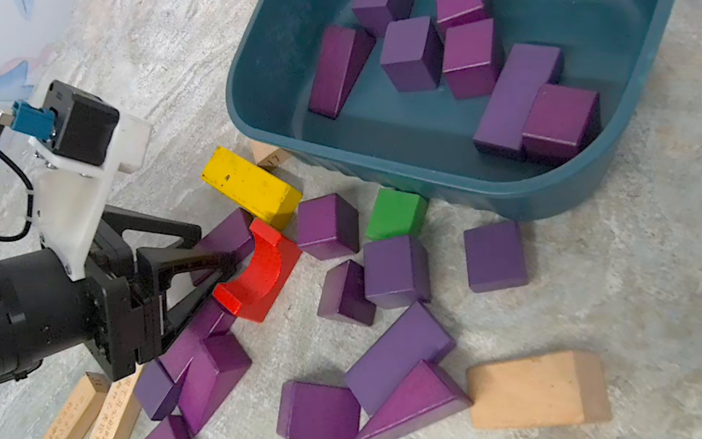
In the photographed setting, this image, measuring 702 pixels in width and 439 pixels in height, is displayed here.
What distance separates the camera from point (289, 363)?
1.069 ft

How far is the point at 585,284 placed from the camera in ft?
0.824

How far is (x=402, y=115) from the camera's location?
0.344 meters

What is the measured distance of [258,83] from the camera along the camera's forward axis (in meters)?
0.347

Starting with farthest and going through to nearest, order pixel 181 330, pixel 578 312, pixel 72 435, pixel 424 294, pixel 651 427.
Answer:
1. pixel 72 435
2. pixel 181 330
3. pixel 424 294
4. pixel 578 312
5. pixel 651 427

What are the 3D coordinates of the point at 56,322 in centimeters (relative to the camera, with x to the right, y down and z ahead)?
(-16.6, 5.5, 27.7)

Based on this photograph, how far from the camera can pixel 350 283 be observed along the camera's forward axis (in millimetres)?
293

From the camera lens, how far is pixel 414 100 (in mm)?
343

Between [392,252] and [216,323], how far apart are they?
5.86 inches

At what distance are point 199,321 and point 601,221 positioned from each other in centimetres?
27.1

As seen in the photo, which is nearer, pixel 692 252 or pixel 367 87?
pixel 692 252

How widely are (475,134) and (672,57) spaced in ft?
0.364

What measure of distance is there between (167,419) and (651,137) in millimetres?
347

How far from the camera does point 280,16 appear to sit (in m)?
0.358

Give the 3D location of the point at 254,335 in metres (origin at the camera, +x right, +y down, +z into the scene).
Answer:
(-0.069, 0.078, 0.348)

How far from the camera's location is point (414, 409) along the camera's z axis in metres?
0.244

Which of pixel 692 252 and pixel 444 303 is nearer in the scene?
pixel 692 252

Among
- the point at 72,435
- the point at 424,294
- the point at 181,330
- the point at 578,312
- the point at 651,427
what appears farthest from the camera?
the point at 72,435

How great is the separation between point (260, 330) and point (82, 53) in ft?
1.568

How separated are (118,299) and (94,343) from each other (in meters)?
0.041

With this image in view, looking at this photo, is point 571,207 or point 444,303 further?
point 444,303

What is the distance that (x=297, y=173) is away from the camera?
37.8 centimetres

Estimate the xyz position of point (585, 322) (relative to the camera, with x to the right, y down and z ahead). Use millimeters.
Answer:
(121, 50, 245)
